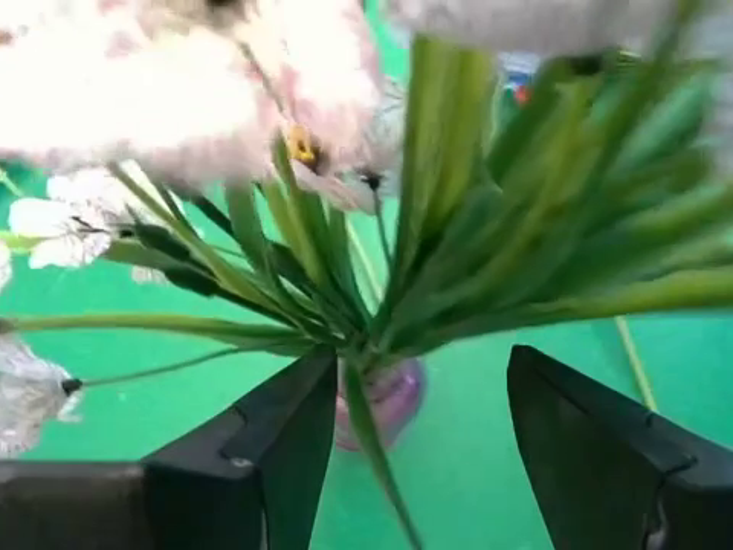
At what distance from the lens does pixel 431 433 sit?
1.054ft

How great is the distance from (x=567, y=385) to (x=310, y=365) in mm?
47

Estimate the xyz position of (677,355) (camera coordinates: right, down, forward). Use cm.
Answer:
(22.2, 5.7, 35.0)

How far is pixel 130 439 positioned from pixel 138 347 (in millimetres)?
59

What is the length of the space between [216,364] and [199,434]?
276 mm

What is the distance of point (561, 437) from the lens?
8.2cm

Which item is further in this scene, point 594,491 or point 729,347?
point 729,347

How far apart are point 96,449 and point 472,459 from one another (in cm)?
23.8

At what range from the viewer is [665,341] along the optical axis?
354mm

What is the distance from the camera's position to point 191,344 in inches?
13.12

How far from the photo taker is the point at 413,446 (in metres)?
0.317

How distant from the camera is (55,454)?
304mm

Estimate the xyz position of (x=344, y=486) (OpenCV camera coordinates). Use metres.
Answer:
(-0.014, 0.132, 0.307)

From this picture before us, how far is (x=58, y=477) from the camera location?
3.5cm

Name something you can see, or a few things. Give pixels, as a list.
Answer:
- white blossoms [101,106]

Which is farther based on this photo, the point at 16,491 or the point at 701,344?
the point at 701,344

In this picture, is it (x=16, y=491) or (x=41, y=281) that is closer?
(x=16, y=491)

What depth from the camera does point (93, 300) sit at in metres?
0.340
